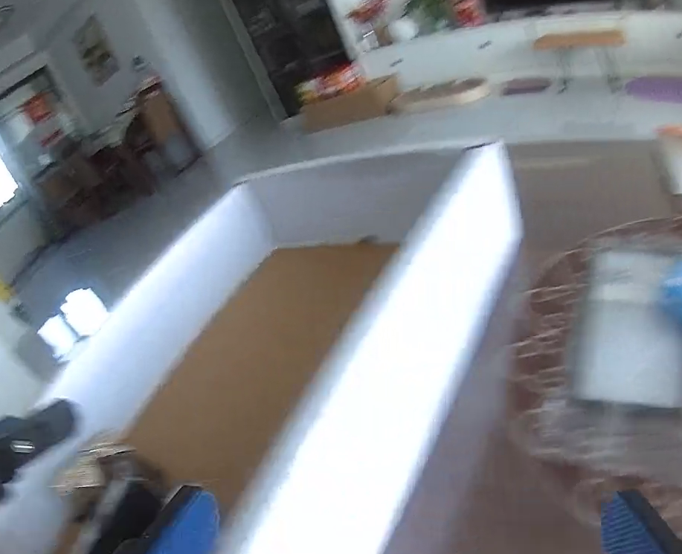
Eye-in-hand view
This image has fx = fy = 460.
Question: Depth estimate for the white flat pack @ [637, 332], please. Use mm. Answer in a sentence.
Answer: Seen from the camera, the white flat pack @ [637, 332] lies at a depth of 250 mm.

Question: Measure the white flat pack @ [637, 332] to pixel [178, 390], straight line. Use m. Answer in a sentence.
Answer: A string stretched from the white flat pack @ [637, 332] to pixel [178, 390] would measure 0.386 m.

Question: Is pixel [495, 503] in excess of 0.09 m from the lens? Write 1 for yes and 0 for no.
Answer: 1

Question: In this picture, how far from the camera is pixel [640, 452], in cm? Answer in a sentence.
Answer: The z-distance from the camera to pixel [640, 452] is 19.1 cm.

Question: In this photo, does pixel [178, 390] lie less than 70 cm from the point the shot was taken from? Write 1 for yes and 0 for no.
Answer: 1

